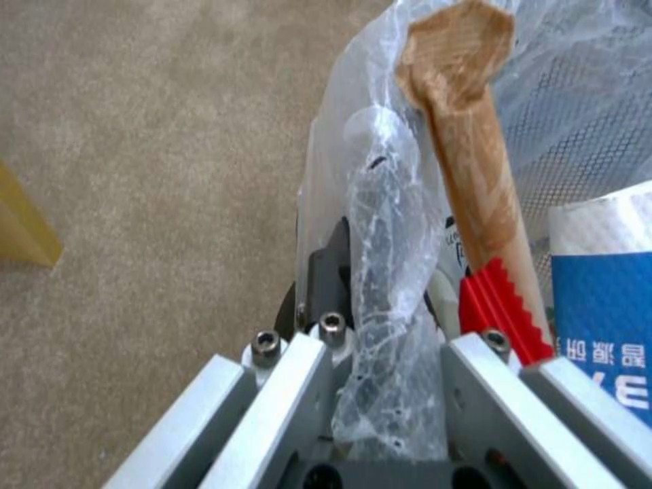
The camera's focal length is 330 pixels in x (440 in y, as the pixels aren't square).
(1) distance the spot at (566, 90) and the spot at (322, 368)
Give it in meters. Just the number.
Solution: 0.15
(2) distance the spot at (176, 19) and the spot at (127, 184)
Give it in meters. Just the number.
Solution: 0.37
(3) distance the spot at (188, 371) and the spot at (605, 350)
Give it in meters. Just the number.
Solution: 0.38
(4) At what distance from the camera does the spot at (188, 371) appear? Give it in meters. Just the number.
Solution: 0.39
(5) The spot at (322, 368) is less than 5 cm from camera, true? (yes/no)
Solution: No
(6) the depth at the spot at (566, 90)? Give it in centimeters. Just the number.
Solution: 15
